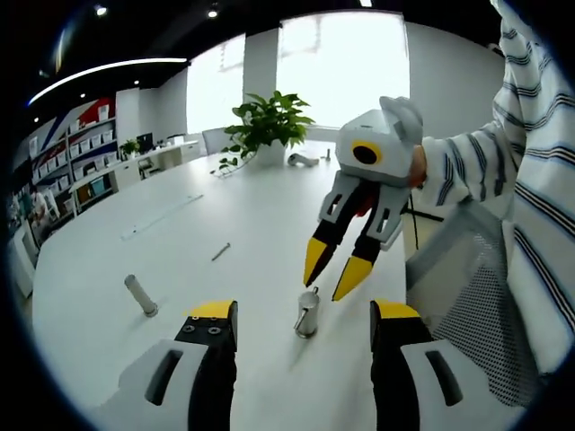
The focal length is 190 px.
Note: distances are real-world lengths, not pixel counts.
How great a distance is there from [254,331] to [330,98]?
2.563m

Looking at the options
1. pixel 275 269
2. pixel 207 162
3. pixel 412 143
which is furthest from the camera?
pixel 207 162

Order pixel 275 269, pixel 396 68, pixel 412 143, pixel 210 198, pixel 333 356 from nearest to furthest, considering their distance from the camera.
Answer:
1. pixel 412 143
2. pixel 333 356
3. pixel 275 269
4. pixel 210 198
5. pixel 396 68

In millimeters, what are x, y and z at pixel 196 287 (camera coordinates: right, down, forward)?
(-155, 101, 239)

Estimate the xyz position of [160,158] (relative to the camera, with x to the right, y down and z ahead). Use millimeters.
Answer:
(-2759, -1199, 2838)

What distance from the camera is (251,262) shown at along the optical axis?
0.297 m

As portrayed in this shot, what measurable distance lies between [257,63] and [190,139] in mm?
2212

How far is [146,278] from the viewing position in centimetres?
23.3

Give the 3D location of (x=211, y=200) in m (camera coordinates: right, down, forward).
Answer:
(-0.260, -0.055, 0.508)

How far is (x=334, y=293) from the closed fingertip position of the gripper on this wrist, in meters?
0.060

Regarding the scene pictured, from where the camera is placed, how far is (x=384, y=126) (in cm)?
13.5

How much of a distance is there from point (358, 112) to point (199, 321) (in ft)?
8.255

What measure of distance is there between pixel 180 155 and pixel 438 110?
12.219ft

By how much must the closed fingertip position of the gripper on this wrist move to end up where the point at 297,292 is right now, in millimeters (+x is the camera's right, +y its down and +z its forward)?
(-8, 42, 134)

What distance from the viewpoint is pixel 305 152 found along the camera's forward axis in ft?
3.861

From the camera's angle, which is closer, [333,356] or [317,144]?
[333,356]

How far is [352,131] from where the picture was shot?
0.477ft

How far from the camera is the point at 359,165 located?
0.566 ft

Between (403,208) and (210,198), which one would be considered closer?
(403,208)

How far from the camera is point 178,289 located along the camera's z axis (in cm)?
22.9

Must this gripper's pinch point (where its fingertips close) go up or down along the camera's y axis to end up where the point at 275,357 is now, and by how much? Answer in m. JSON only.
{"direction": "down", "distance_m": 0.090}

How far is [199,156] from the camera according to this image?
278.7cm

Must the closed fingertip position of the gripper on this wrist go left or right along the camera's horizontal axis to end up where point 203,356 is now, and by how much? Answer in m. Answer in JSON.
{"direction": "left", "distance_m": 0.040}

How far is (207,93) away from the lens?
2785mm

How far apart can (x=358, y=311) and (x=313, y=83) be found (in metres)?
2.646

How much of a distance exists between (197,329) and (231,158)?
1.127 meters

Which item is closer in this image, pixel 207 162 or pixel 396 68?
pixel 207 162
